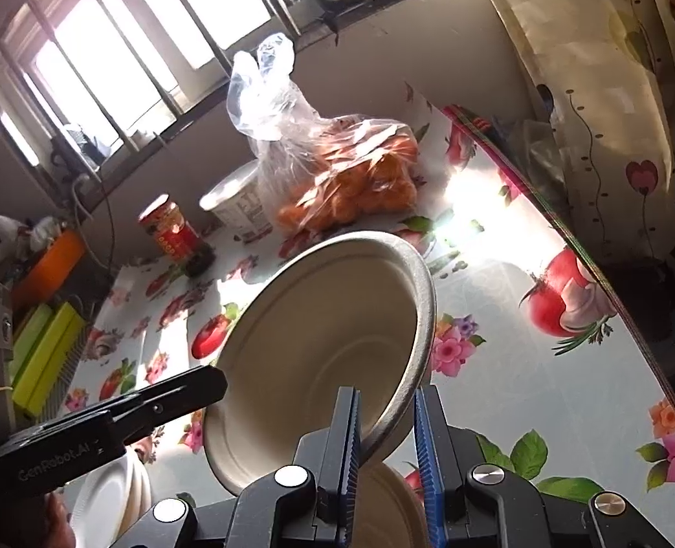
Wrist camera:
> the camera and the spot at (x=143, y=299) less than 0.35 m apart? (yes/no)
No.
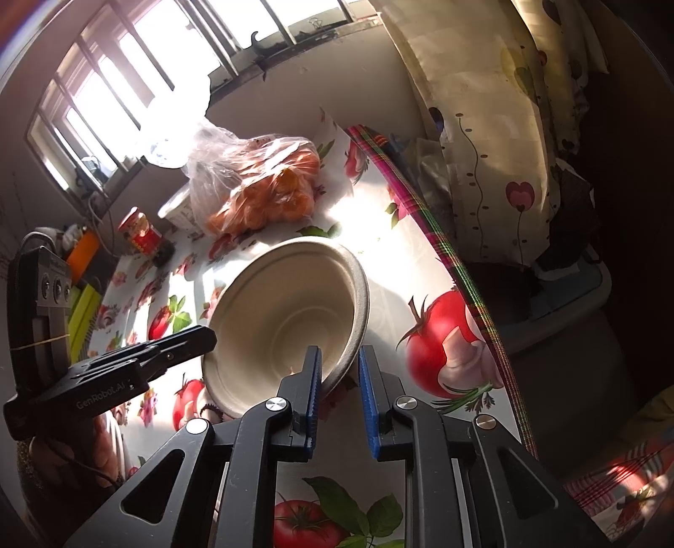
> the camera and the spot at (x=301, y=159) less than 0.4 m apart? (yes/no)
Yes.
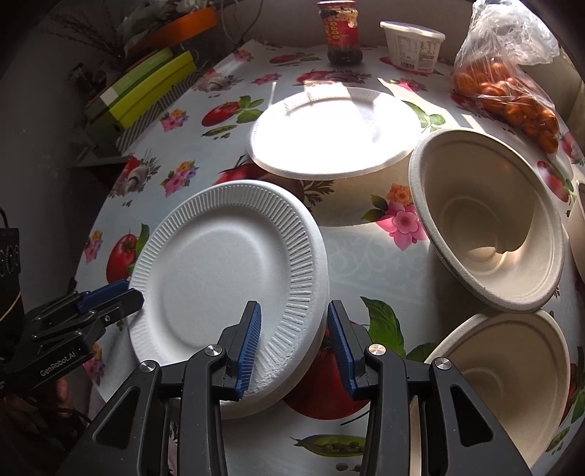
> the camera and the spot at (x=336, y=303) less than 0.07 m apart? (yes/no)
No.
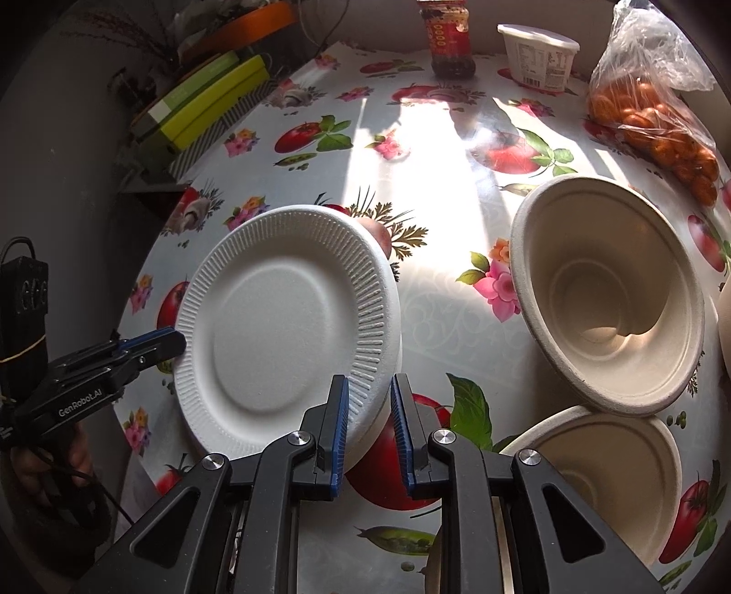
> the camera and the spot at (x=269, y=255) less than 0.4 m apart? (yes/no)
Yes.
